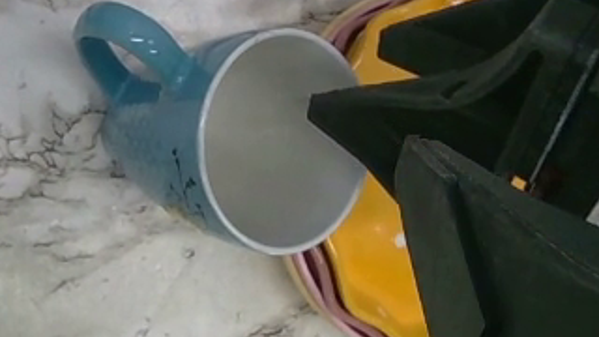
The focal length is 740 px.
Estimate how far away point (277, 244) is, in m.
0.267
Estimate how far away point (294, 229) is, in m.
0.278
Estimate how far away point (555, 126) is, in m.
0.191
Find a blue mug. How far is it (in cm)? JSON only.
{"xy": [251, 161], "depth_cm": 30.1}
